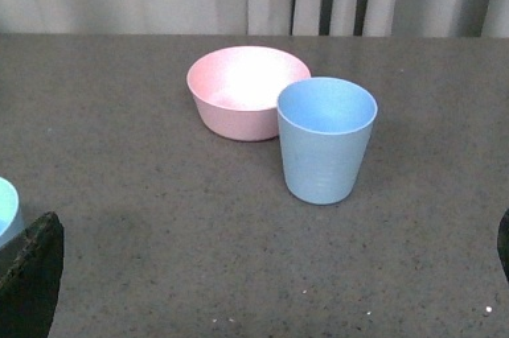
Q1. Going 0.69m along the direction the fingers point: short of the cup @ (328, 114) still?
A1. No.

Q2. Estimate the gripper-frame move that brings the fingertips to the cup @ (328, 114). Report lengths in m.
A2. Right by 0.068m, down by 0.157m, forward by 0.303m.

